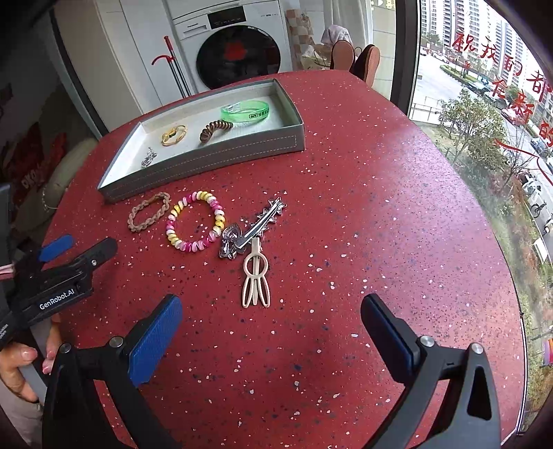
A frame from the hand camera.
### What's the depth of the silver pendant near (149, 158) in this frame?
280 mm

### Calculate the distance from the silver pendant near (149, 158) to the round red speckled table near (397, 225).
344 mm

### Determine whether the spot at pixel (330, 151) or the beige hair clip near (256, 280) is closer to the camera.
the beige hair clip near (256, 280)

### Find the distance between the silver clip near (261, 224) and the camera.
180 mm

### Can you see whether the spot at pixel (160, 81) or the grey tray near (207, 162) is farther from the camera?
the spot at pixel (160, 81)

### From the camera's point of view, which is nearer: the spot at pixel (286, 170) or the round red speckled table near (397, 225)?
the round red speckled table near (397, 225)

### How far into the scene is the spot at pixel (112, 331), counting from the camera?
151 mm

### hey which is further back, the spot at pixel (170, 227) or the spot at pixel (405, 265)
the spot at pixel (170, 227)

